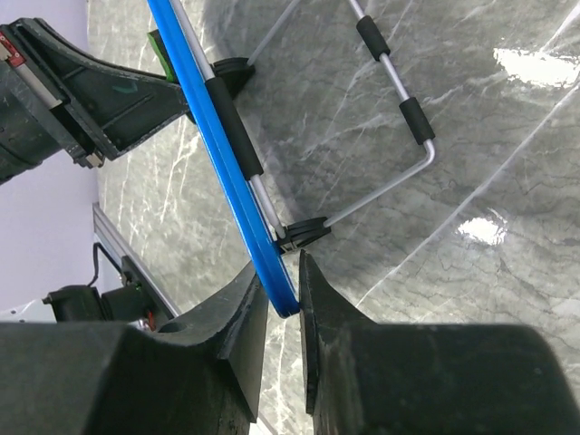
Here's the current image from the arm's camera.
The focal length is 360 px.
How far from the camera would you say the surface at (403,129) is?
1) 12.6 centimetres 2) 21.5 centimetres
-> 2)
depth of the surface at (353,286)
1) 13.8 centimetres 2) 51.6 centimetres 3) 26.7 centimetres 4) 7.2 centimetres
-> 3)
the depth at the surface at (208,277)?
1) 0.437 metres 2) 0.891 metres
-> 1)
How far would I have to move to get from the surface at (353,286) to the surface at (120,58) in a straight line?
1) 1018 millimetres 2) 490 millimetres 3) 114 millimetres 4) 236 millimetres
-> 2)
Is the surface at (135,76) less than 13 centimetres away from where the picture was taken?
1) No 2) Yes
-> 1)
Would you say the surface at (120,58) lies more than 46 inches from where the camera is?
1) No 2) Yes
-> 1)
